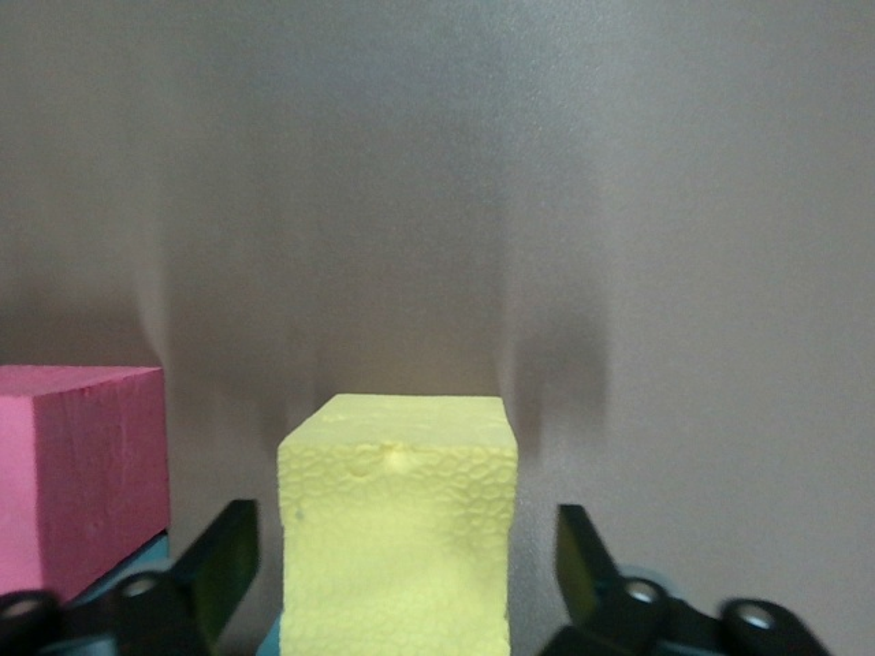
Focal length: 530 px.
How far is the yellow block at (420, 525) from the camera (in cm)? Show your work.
Physical span ≈ 5.4 cm
Opposite edges: (283, 525), (509, 525)
Span in pixels = 509 - 283 = 226 px
Distance from the camera = focal length × physical span / span in pixels = 530 × 5.4 / 226 = 12.7 cm
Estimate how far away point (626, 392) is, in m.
0.186
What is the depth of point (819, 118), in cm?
17.7
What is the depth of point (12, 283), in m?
0.191
